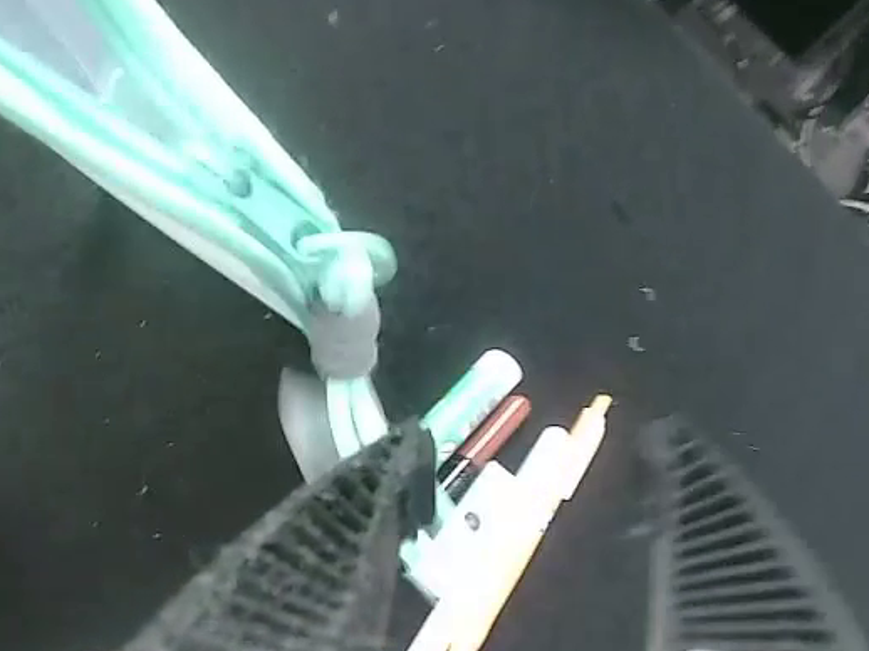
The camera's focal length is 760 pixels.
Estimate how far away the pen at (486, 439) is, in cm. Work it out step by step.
Physical size ~ 5.7 cm
Opposite edges: (445, 490), (521, 396)
Apparent size = sqrt((521 - 445)**2 + (490 - 396)**2) = 121 px
Distance = focal length * physical size / apparent size = 760 * 5.7 / 121 = 35.8 cm
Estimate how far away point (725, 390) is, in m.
0.40
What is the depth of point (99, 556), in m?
0.28
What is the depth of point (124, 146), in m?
0.19
